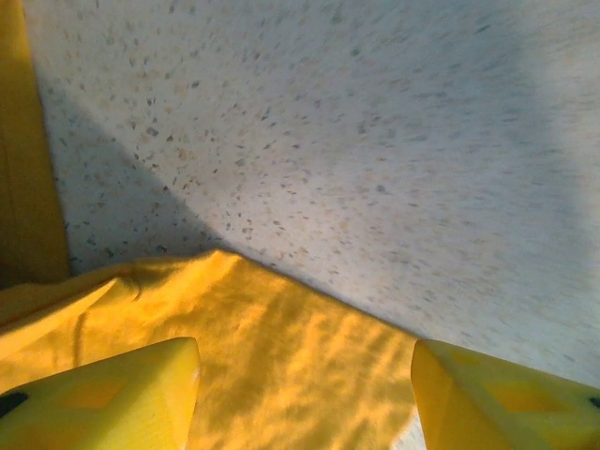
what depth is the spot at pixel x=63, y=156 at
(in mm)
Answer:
About 151 millimetres.
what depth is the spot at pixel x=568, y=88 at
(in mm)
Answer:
About 208 millimetres.
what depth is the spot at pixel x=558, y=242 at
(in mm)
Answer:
About 218 millimetres.
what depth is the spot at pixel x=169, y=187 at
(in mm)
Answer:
About 162 millimetres.
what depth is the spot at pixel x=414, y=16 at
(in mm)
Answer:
About 182 millimetres.
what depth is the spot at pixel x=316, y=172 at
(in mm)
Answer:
About 178 millimetres.
